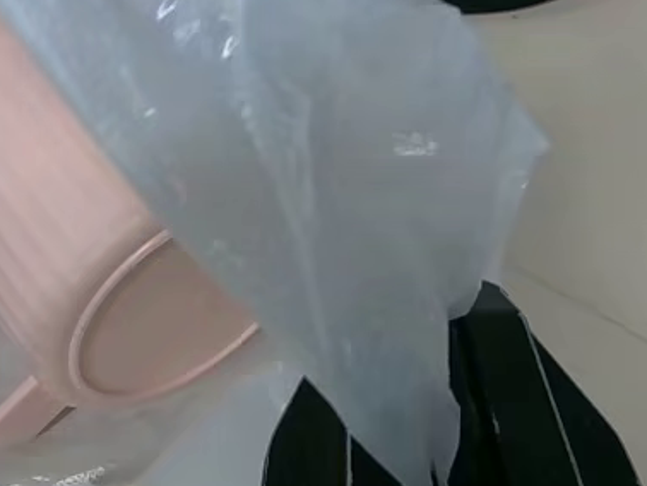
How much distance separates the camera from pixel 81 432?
0.171 m

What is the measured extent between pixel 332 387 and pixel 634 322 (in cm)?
16.9

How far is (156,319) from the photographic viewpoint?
0.143 meters

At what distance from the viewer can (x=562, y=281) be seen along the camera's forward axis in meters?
0.210

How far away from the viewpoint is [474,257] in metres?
0.074

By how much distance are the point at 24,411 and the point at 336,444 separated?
0.402 ft

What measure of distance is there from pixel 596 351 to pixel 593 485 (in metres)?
0.149

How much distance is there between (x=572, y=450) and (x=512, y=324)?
14mm

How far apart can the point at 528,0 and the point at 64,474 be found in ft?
0.879

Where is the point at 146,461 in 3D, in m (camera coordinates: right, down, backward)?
(-0.043, 0.054, -0.167)

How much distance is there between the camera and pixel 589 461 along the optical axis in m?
0.060

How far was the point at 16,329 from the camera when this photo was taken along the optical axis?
132 millimetres

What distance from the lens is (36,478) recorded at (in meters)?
0.164

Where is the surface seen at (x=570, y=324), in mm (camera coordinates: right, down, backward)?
(74, 24, -201)

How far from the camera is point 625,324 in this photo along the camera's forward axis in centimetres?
20.2

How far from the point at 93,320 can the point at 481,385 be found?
8.8 centimetres

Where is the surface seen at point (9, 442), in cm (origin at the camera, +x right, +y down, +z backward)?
(-7.6, 4.8, -16.4)

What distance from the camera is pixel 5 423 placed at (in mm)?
158
